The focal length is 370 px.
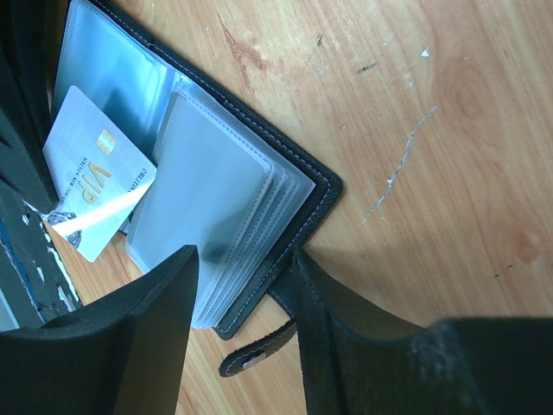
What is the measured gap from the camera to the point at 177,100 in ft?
0.48

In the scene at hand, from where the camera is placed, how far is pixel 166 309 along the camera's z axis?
3.70 inches

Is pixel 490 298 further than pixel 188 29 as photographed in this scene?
No

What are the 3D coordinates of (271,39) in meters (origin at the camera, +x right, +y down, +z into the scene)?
(-0.002, -0.060, 0.131)

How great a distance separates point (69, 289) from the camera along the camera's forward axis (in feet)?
0.85

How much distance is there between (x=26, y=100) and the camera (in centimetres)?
16.8

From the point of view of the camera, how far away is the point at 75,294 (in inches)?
10.15

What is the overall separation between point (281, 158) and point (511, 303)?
0.285 ft

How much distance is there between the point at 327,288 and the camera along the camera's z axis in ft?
0.32

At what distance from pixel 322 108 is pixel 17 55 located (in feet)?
0.46

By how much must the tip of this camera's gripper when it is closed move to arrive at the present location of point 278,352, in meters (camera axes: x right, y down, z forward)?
(0.015, 0.049, 0.025)

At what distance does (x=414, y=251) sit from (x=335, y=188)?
0.110ft

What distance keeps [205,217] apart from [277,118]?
5.0 cm

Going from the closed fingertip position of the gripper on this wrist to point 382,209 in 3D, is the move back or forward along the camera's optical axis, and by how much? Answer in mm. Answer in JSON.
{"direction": "back", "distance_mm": 20}

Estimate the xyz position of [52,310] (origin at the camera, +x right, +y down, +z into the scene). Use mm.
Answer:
(-178, 82, 284)

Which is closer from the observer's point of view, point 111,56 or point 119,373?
point 119,373

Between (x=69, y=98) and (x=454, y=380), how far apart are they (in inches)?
7.21

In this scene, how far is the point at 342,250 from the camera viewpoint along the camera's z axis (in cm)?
14.1

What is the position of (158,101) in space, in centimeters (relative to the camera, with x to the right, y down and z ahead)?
(-5.0, -4.5, 15.4)

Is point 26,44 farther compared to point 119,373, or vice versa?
point 26,44

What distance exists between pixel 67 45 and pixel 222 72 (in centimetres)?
8.4

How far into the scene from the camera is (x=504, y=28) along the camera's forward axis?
99mm

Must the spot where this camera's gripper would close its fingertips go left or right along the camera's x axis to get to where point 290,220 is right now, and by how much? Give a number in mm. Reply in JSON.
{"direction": "right", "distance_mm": 19}

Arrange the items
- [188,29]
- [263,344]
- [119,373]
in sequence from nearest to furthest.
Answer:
[119,373], [188,29], [263,344]

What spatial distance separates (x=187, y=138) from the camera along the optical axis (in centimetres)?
14.9

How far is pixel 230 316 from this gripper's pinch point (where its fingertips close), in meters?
0.04

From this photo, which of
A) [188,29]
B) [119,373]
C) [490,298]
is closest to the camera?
[119,373]
